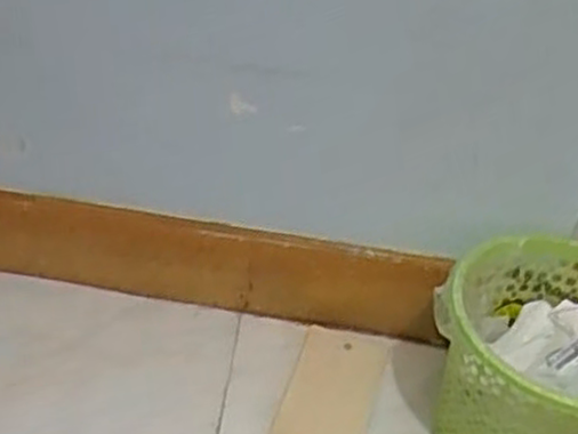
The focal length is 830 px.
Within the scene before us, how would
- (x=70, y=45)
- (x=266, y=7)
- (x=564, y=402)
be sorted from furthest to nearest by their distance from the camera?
(x=70, y=45)
(x=266, y=7)
(x=564, y=402)

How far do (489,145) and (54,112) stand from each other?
0.616 meters

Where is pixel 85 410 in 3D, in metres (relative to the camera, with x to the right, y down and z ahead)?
(-0.285, 0.271, 1.125)

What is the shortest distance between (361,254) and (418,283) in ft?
0.304

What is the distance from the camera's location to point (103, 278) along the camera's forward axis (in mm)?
1263

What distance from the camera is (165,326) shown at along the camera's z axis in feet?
4.091

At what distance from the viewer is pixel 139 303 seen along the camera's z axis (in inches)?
50.19

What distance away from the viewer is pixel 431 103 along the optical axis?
114.2 centimetres

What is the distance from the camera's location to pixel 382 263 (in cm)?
121.4

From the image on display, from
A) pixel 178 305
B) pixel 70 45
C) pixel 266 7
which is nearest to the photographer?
pixel 266 7

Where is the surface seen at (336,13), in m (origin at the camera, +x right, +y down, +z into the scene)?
(0.053, -0.237, 1.020)

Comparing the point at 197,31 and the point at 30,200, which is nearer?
the point at 197,31

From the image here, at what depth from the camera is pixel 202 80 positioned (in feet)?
3.675

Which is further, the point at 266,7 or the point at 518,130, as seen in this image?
the point at 518,130

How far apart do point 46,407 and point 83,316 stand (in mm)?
165

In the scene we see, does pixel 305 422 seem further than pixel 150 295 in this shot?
No

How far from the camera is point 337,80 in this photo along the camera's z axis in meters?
1.108

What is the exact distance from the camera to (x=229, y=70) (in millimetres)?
1103

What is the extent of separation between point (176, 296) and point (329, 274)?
24.1 centimetres

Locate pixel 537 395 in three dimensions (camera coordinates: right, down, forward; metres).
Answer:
(0.268, 0.196, 0.930)

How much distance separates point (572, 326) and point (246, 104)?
0.504 meters

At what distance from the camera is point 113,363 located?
1194mm

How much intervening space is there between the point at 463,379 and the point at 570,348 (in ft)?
0.472
